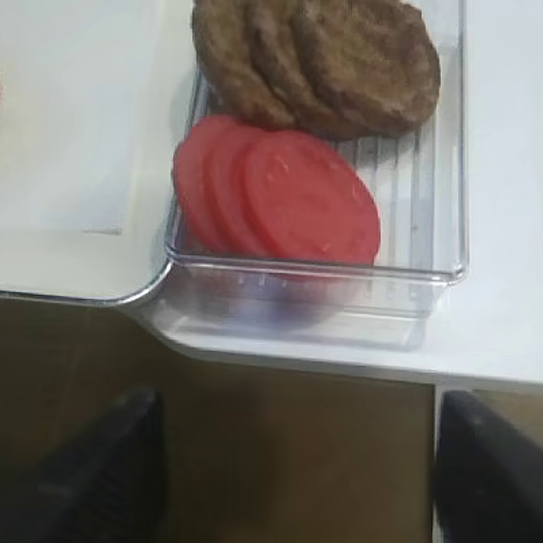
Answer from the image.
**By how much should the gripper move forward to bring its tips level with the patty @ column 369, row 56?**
About 26.3 centimetres

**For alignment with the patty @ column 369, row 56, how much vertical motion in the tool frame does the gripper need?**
5.9 centimetres up

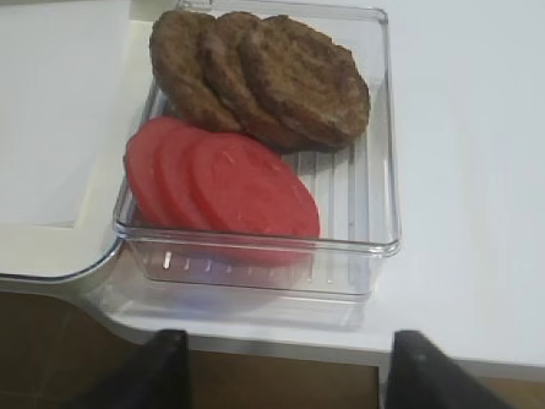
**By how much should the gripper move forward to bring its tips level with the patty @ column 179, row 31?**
About 25.0 centimetres

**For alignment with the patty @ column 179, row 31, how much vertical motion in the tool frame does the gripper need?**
5.9 centimetres up

